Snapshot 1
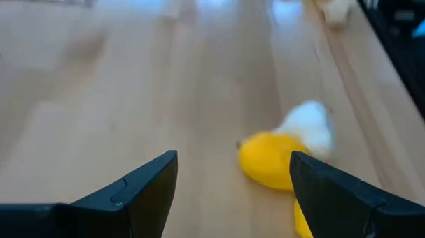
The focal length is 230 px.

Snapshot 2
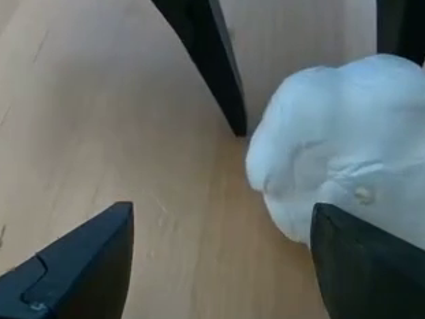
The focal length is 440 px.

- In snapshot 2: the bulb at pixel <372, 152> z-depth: 11 cm.
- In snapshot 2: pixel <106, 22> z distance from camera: 18 cm.
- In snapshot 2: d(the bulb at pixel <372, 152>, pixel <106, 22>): 13 cm.
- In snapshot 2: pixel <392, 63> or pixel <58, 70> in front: Pixel <392, 63>.
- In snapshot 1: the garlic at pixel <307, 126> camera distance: 21 cm.
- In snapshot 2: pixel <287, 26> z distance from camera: 20 cm.
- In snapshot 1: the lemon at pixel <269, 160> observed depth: 20 cm.
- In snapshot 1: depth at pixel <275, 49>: 33 cm.
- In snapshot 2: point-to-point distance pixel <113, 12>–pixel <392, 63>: 12 cm.
